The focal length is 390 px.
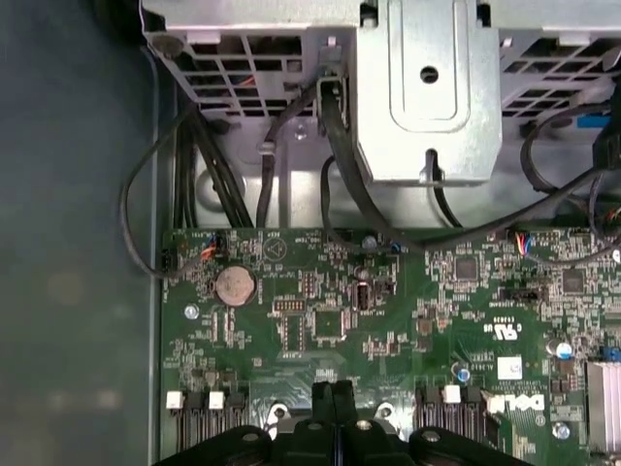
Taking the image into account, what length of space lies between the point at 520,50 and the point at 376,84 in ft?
0.21

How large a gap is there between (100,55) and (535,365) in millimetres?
255

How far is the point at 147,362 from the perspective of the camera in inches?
7.63

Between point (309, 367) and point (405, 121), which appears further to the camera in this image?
point (309, 367)

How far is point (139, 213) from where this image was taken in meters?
0.19

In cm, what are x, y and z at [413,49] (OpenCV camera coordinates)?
(3.5, -6.4, 12.9)

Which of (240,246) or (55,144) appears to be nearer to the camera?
(55,144)

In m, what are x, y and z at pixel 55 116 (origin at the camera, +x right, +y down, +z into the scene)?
(-0.084, -0.041, 0.126)

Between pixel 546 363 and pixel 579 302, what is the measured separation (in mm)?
38

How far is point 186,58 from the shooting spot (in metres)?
0.15

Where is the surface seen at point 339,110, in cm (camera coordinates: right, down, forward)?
(1.1, -4.8, 14.4)

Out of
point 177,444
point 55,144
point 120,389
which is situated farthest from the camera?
point 177,444

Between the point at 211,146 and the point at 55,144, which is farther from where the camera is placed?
the point at 211,146

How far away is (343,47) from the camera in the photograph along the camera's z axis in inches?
5.63

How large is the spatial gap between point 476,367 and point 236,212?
0.16 metres

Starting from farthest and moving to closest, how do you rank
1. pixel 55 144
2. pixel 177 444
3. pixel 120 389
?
pixel 177 444 > pixel 120 389 > pixel 55 144

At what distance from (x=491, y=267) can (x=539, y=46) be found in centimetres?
11.0

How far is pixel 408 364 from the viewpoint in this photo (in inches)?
8.08

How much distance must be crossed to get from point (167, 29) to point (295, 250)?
11.7 cm

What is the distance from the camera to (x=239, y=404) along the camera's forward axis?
186 millimetres

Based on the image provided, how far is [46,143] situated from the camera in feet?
0.40

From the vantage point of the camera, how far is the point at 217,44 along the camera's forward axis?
0.14 meters

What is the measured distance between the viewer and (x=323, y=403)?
0.13m
